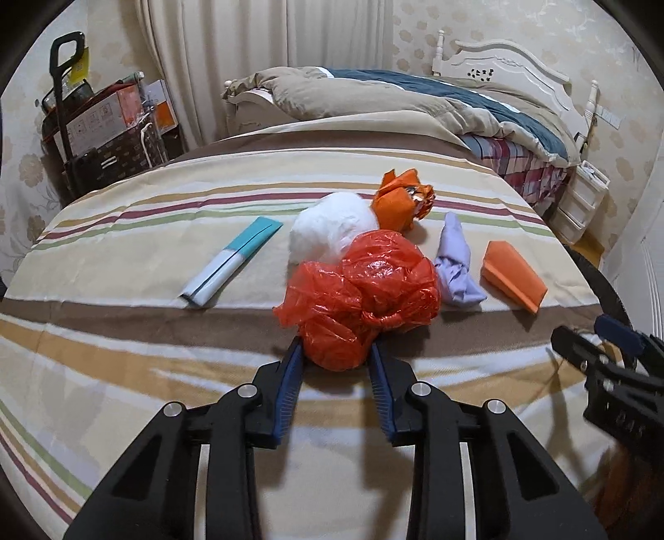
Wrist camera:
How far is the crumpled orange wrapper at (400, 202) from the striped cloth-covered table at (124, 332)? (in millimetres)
207

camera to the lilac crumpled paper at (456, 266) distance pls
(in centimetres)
14.2

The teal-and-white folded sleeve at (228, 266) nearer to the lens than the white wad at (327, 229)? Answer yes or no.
No

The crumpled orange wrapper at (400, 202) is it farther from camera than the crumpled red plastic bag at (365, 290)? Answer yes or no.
Yes

